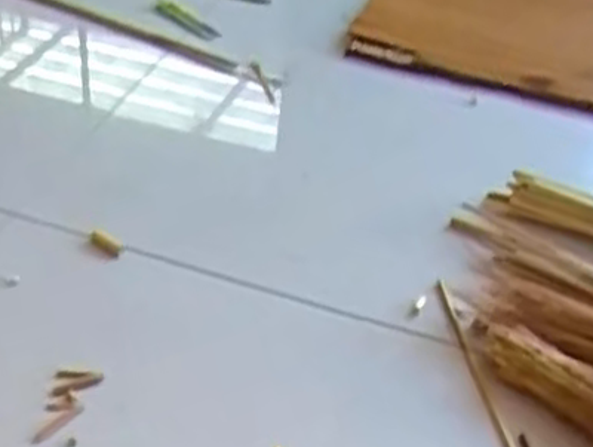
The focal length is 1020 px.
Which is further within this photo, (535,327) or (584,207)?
(584,207)

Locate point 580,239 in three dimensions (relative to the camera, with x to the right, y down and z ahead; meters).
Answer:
(0.295, 0.017, 1.066)

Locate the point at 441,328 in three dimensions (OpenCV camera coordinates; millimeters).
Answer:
(135, 98, 954)

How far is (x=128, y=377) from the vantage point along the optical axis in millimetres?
859

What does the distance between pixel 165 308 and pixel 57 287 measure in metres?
0.11

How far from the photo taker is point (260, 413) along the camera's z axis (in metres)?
0.87

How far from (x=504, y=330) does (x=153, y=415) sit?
1.047 ft

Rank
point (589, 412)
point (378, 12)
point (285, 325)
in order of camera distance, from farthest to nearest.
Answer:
point (378, 12) > point (285, 325) > point (589, 412)

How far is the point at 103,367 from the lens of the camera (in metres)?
0.86

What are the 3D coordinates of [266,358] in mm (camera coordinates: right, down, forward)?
(-27, 122, 916)

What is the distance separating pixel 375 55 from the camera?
139.7 cm

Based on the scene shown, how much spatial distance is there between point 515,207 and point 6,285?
53.4 cm

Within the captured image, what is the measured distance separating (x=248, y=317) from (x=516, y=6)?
749 millimetres

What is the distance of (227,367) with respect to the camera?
88.6cm

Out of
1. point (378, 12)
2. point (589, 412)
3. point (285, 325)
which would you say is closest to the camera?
point (589, 412)

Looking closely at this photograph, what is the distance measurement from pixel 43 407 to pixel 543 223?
1.820 ft

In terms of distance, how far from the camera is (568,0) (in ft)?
4.86

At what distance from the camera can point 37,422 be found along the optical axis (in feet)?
2.65

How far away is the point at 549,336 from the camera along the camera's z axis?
91.0 cm

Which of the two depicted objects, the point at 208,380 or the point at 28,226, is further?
the point at 28,226

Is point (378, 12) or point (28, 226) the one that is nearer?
point (28, 226)

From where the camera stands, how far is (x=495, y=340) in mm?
913

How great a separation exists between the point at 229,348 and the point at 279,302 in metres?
0.07
